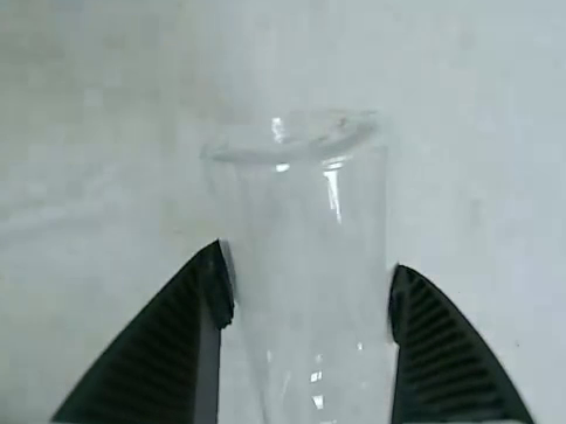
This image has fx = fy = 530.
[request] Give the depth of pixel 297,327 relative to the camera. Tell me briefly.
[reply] 17.3 cm from the camera.
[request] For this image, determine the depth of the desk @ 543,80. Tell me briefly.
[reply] About 20.4 cm.
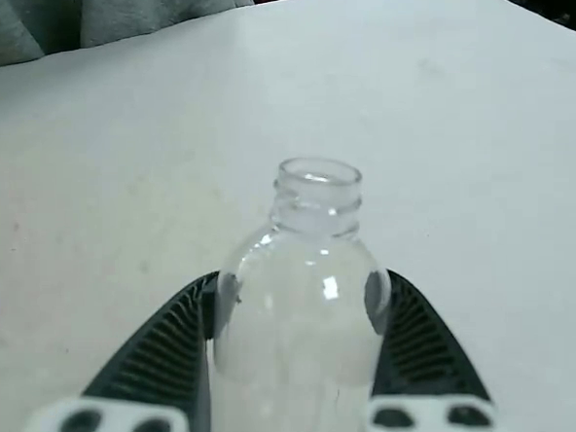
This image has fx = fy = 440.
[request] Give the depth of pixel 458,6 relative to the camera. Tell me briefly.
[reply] 44.3 cm from the camera.
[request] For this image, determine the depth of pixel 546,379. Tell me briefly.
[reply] About 20.0 cm.
